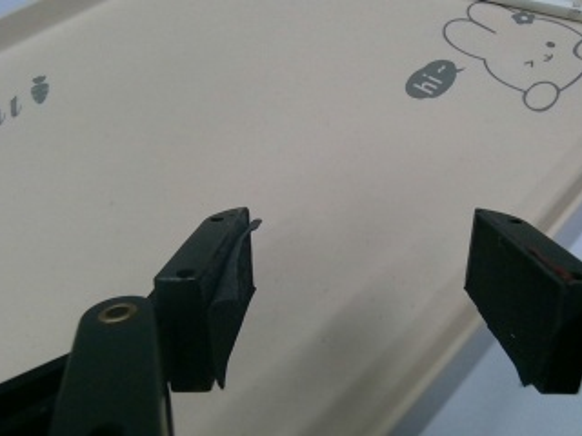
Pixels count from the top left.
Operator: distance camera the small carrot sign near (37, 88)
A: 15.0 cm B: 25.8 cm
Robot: B
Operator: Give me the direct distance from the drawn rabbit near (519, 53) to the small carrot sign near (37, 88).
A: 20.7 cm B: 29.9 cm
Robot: B
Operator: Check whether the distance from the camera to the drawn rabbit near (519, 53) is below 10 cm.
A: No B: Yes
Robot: A
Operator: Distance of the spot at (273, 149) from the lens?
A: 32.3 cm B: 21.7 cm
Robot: B
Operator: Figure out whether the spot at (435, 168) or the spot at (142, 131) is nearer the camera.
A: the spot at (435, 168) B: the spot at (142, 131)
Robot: A
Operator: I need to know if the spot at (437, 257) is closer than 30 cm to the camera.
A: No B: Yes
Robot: B
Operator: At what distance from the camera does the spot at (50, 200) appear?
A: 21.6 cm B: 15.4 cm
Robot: A
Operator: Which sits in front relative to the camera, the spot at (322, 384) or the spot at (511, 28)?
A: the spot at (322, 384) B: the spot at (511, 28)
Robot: A
